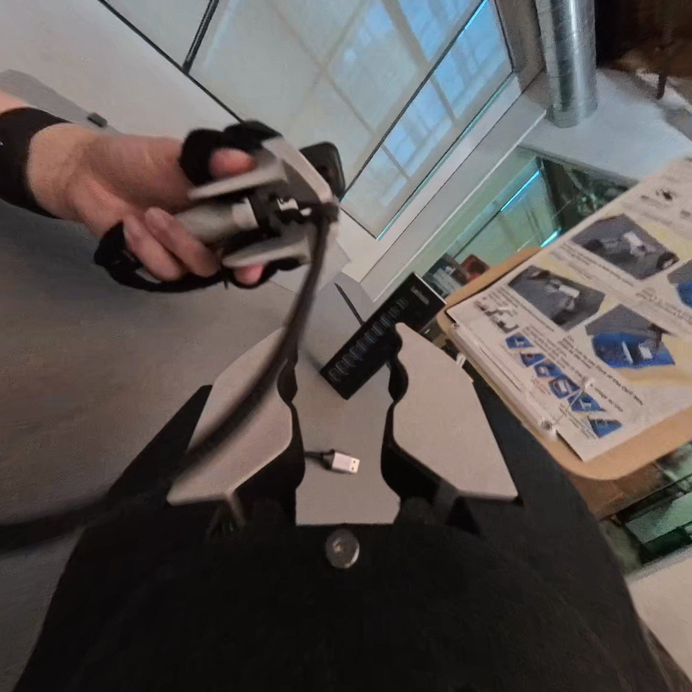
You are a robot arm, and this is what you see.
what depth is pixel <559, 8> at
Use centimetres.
Around 198 centimetres
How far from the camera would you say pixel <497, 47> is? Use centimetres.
Around 271 centimetres
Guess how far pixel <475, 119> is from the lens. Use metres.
Around 3.01 metres
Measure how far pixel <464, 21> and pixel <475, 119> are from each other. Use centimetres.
Around 76 centimetres
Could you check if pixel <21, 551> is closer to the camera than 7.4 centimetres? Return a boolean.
False
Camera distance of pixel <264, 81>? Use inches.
Around 88 inches
